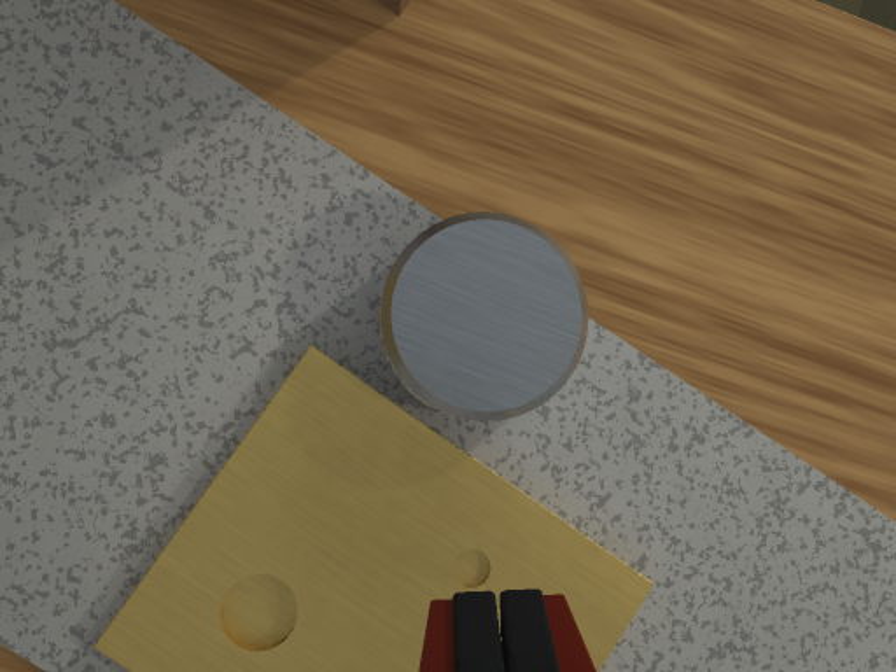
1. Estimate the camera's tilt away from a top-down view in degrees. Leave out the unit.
7
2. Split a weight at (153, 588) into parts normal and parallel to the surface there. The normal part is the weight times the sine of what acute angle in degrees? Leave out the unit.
90
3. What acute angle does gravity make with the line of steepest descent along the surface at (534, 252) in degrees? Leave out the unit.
90
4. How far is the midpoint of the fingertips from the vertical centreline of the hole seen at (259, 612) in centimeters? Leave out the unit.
8
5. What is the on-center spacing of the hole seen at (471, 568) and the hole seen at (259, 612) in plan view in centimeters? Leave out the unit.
9
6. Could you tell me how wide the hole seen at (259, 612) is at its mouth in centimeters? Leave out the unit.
3
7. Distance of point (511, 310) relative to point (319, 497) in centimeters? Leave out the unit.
11
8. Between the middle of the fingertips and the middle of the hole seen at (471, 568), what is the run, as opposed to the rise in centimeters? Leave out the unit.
4
